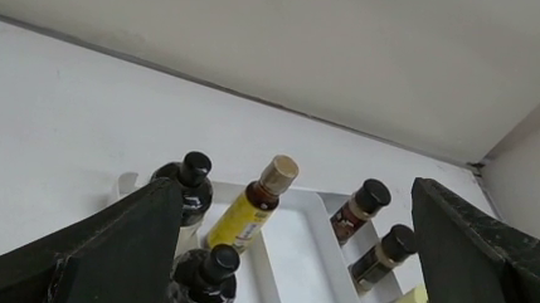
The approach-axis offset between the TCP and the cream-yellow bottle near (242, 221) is 16.2 cm.
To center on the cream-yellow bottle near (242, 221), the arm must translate left.
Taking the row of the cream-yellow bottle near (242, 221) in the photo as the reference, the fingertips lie above it.
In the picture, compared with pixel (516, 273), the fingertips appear higher.
